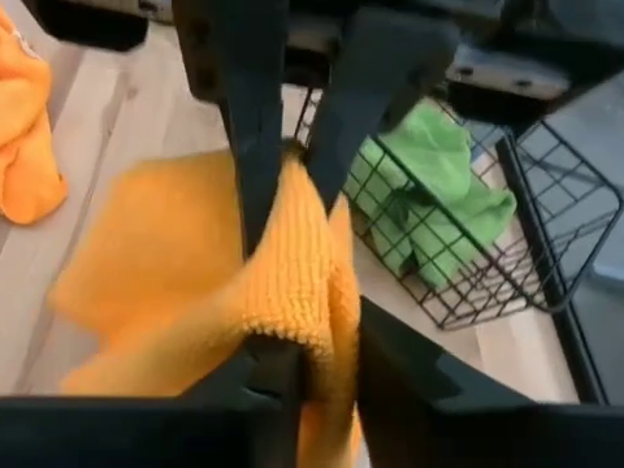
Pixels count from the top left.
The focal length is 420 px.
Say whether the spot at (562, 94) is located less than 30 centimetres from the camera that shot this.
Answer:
Yes
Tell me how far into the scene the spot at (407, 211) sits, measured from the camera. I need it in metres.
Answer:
0.398 metres
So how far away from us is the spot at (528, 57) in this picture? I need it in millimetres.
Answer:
134 millimetres
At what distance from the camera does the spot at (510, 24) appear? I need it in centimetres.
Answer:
12.8 centimetres
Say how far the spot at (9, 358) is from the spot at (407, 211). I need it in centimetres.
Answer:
33.2 centimetres
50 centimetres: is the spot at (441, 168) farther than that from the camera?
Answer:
No
